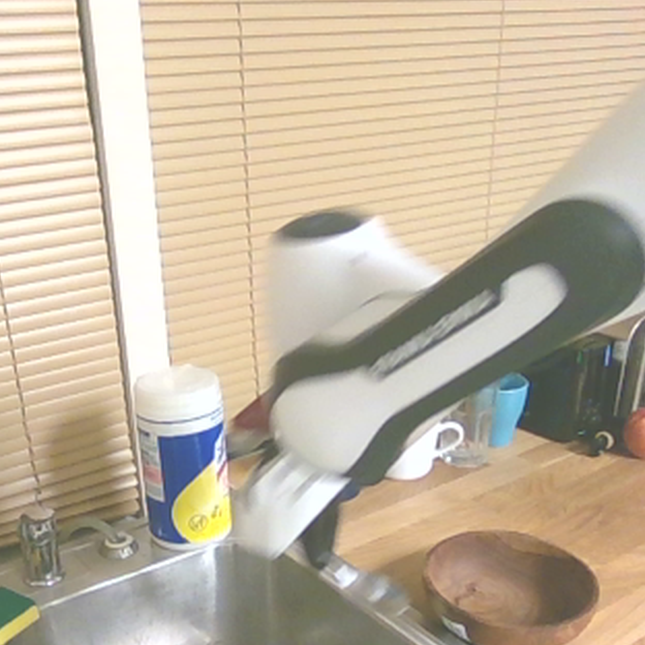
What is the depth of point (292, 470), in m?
0.657
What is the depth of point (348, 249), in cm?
57.6
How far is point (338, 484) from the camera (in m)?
0.734
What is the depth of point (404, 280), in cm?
57.1
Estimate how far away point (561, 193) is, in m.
0.414
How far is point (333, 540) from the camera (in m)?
0.789
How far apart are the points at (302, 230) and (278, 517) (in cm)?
22.4
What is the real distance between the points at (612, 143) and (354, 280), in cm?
20.6
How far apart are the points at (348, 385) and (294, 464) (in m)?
0.170
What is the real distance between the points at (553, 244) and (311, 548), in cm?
44.0
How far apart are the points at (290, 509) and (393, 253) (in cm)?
21.9
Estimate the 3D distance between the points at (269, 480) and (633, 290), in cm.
31.9
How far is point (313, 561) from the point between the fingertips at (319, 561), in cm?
1.0
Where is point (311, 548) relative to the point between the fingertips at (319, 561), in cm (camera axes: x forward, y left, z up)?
-2.1, 1.1, 1.5
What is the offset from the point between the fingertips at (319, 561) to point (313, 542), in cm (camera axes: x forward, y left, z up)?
-3.1, 1.0, 2.2
